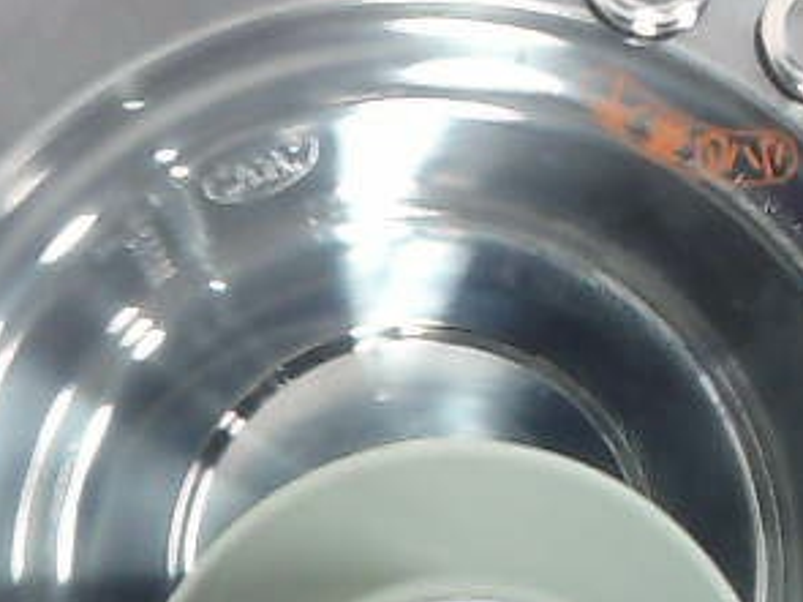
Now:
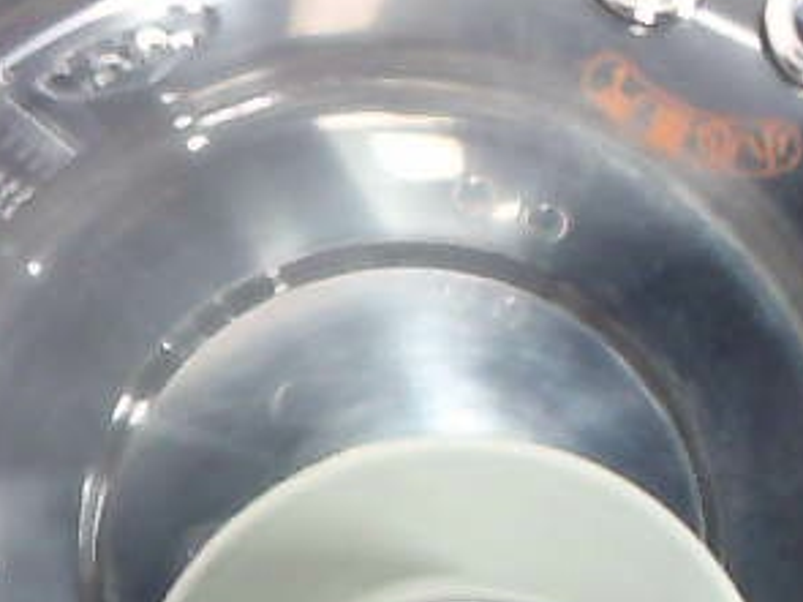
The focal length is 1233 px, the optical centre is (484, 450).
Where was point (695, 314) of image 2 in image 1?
[638, 380]
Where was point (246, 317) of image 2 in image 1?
[310, 376]
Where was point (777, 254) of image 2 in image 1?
[693, 328]
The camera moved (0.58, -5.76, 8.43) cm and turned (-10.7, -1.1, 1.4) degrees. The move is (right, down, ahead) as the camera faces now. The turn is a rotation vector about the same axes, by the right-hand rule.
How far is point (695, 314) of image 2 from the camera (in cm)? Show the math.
Same point in image 1: (638, 380)
Lens distortion: small
Corrected for the turn = (638, 380) rotated by (10.7, 1.1, -1.4) degrees = (662, 139)
Shift in y = 139 - 314 = -175 px
Pixels from centre = 139 - 450 = -311 px
Depth = (focal length * move down - pixels from centre * move ahead) / shift = (1233 * (-5.76) - (-311) * 8.43) / (-175) = (-7102.08 - (-2621.73)) / (-175) = -4480.35 / (-175) = 25.6 cm
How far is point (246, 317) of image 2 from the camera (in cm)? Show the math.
Same point in image 1: (310, 376)
Lens distortion: small
Corrected for the turn = (310, 376) rotated by (10.7, 1.1, -1.4) degrees = (325, 144)
Shift in y = 144 - 317 = -173 px
Pixels from centre = 144 - 450 = -306 px
Depth = (focal length * move down - pixels from centre * move ahead) / shift = (1233 * (-5.76) - (-306) * 8.43) / (-173) = (-7102.08 - (-2579.58)) / (-173) = -4522.5 / (-173) = 26.1 cm
